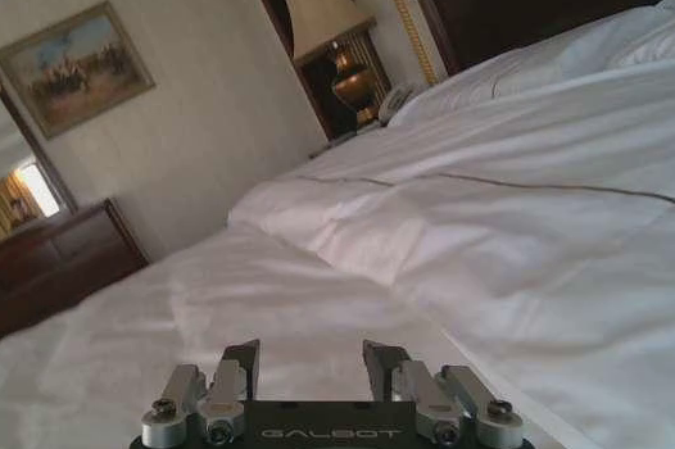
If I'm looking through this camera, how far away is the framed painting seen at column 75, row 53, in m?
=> around 3.29 meters
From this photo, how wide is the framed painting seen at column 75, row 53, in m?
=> around 0.80 meters
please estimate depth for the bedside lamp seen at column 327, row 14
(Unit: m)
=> around 2.28 meters
